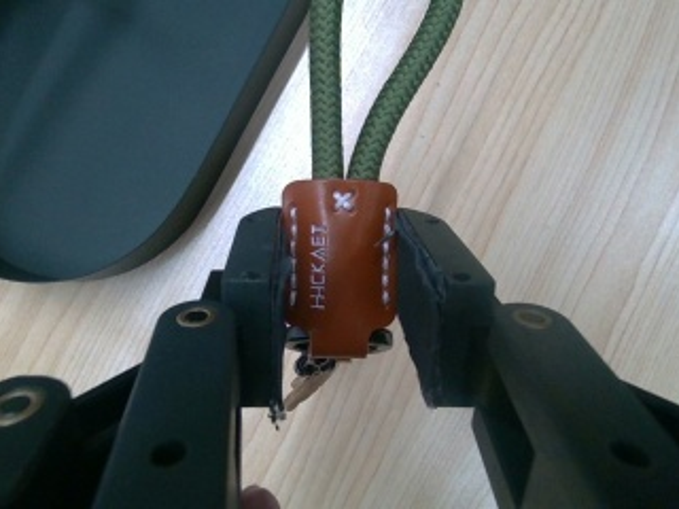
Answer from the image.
What distance separates the dark oval tray located at (73, 126) from the camera? A rough figure will do. Tell me briefly.
Answer:
Approximately 228 millimetres.
How far is the spot at pixel (465, 370) from me, looking through this camera? A rough figure will do. Tell me briefly.
Answer:
Approximately 82 millimetres.
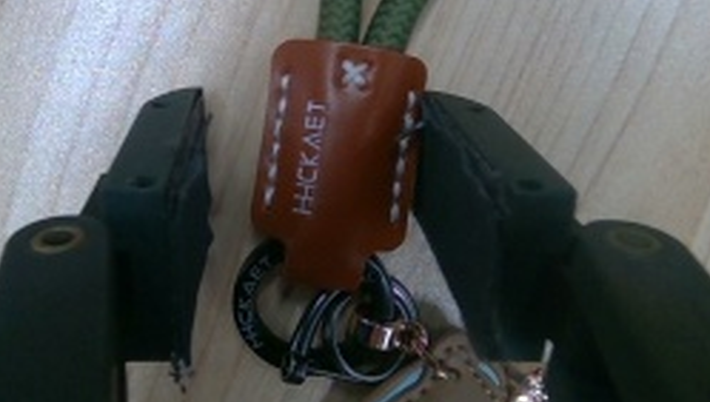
What distance separates the spot at pixel (389, 363) from the camera? A rough figure will do. Tell me briefly.
Answer:
Approximately 113 millimetres.
How far is the spot at pixel (232, 47) from me, looking through this camera? A rough figure will do. Tell me briefly.
Answer:
Approximately 106 millimetres.
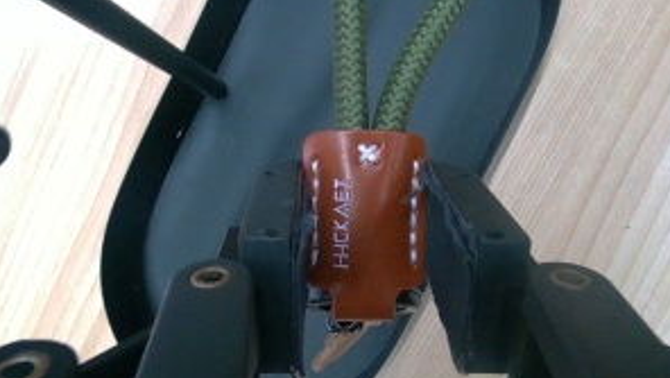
What distance separates the spot at pixel (3, 35) from the camera? A rough figure will do. Tell me briefly.
Answer:
Approximately 294 millimetres.
How far is the dark tray located at (193, 166) from me, looking through this camera? A rough figure will do. Tell me briefly.
Answer:
Approximately 271 millimetres.
